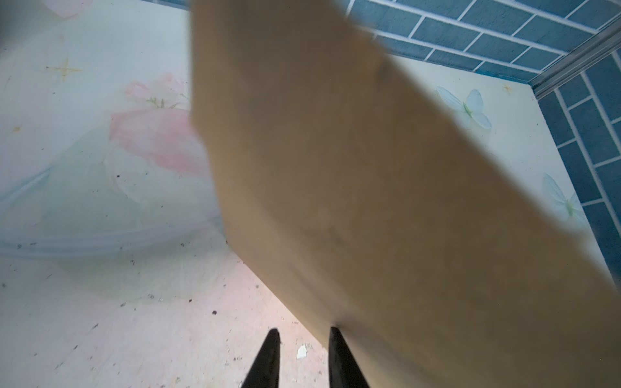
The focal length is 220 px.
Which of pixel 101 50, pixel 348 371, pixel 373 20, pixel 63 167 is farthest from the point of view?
pixel 373 20

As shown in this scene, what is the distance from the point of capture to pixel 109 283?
19.6 cm

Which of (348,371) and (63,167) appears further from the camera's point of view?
(63,167)

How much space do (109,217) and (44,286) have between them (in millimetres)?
69

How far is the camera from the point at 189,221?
0.743ft

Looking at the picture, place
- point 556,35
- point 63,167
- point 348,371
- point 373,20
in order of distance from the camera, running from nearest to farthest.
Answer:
1. point 348,371
2. point 63,167
3. point 373,20
4. point 556,35

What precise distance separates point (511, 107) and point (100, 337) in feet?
2.29

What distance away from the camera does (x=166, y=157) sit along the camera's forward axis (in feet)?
0.78

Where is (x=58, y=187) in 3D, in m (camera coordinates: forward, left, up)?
(0.207, 0.231, 0.023)

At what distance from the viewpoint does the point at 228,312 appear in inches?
8.36

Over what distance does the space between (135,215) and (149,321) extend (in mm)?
95

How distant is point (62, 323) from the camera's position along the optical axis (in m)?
0.18

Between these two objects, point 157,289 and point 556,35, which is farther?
point 556,35

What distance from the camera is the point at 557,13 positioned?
0.37m

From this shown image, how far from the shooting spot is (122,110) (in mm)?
241

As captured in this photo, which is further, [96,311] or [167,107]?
[167,107]

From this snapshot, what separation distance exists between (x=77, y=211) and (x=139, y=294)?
9.6 cm

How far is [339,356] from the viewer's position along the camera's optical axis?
0.238 feet

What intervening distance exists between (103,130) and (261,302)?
237 mm

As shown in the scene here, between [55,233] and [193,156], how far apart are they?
0.14 meters

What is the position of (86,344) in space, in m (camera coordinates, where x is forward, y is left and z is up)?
(0.181, 0.180, -0.103)

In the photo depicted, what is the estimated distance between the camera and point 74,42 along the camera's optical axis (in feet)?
0.82

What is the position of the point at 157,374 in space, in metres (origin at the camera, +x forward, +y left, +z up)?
(0.187, 0.124, -0.130)
